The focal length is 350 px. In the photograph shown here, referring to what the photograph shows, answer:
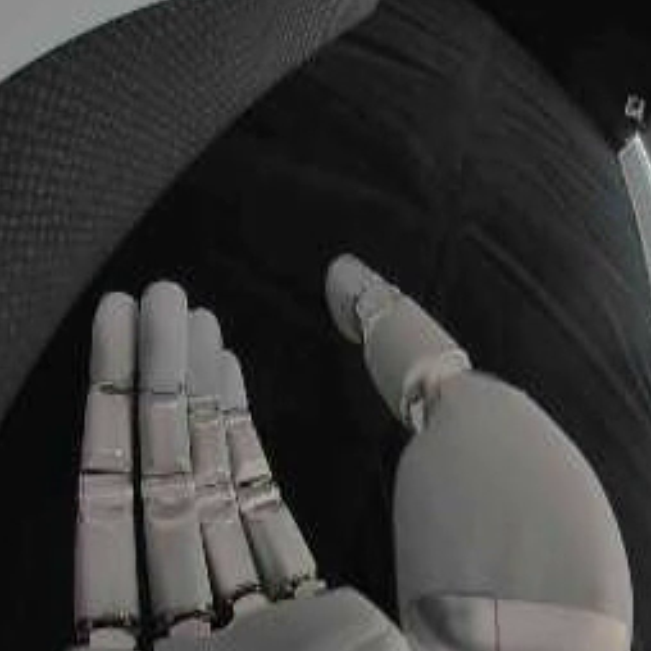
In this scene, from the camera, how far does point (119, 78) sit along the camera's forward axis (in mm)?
190

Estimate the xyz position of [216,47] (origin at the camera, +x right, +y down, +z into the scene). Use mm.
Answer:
(-98, -208, 278)

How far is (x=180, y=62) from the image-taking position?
24.4cm

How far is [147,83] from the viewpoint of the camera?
8.67 inches

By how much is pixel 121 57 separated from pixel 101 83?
0.065 feet

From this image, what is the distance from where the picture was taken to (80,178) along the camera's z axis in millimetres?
199

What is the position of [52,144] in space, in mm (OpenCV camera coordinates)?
(-159, -92, 161)

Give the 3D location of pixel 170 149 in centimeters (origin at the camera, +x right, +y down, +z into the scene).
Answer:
(-14.4, -13.7, 29.8)

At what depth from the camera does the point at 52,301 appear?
0.218 meters

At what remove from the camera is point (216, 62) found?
0.959 ft

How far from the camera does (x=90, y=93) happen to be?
0.566 ft

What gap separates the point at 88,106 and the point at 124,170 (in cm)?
7.1

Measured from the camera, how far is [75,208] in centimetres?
20.7

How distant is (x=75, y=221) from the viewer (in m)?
0.213
